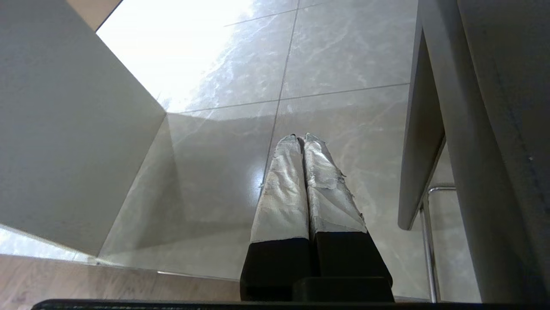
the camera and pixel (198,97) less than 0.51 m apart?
no
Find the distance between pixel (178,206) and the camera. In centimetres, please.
78.1 cm
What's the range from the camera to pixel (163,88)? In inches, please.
43.1 in
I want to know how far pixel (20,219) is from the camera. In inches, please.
23.6 in
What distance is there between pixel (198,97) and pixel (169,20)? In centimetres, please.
64.8 cm
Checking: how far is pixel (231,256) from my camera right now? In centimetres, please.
67.1 cm
